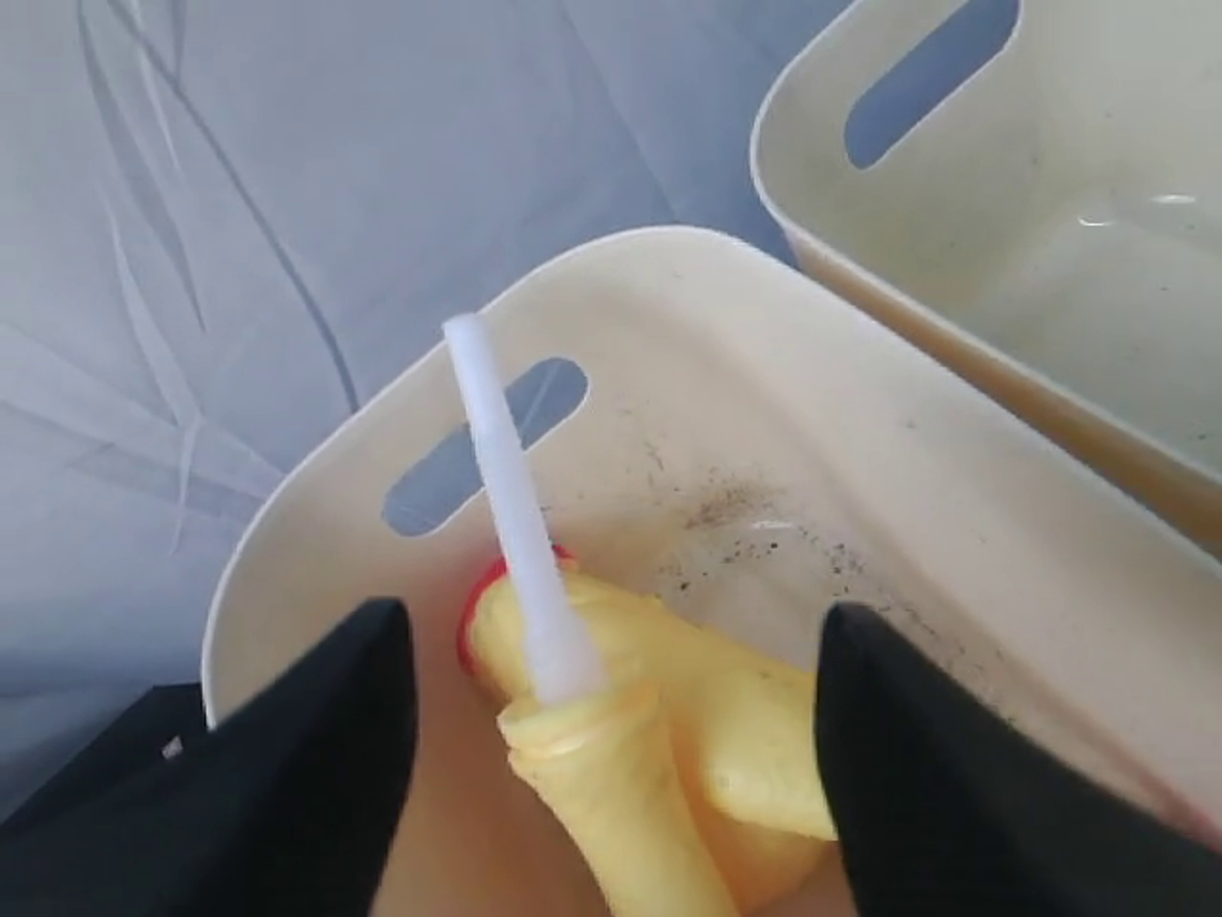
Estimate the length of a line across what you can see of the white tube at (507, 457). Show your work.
True size ≈ 10.0 cm
Endpoints: (468, 316), (574, 699)
Apparent size = √((574 − 468)² + (699 − 316)²) = 397 px
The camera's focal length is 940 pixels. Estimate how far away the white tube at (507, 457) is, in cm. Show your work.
Distance = focal length × true size / apparent size = 940 × 10.0 / 397 = 23.7 cm
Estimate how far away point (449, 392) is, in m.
0.281
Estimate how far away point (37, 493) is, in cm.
43.2
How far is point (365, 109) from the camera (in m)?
0.394
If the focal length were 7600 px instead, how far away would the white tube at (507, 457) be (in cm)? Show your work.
Distance = focal length × true size / apparent size = 7600 × 10.0 / 397 = 191.4 cm
